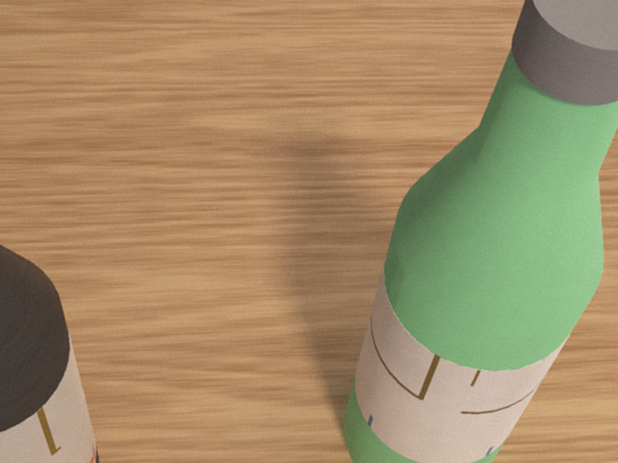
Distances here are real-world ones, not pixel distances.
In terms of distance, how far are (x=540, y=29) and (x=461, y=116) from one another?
0.288 m

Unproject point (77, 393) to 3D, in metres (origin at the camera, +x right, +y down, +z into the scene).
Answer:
(-0.073, 0.051, 0.327)

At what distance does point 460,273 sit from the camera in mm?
272

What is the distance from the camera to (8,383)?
10.97 inches

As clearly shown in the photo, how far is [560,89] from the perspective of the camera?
0.222 meters

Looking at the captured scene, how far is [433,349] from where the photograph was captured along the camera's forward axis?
0.298m

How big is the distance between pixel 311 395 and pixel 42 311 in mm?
155

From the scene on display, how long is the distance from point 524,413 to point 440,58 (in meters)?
0.193

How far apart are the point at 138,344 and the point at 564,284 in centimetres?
20.4

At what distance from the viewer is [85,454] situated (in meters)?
0.355

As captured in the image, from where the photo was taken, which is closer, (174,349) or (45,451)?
(45,451)

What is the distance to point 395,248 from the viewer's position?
293mm

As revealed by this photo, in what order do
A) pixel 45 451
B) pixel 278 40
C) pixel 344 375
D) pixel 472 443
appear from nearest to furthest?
pixel 45 451 → pixel 472 443 → pixel 344 375 → pixel 278 40

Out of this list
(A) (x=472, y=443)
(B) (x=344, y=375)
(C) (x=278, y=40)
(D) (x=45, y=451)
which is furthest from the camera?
(C) (x=278, y=40)

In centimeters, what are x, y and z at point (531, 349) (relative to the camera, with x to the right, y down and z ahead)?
(6.2, 3.3, 28.9)

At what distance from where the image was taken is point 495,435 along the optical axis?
346mm

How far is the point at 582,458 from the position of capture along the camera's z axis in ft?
1.340

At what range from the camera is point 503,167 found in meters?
0.249

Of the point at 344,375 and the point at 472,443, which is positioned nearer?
the point at 472,443

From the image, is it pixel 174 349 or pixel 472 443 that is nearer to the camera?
pixel 472 443

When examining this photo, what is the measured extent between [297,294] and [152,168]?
0.300 ft

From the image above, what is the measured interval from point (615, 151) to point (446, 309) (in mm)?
251

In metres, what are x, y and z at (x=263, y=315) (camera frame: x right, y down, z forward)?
(-0.019, 0.035, 0.433)
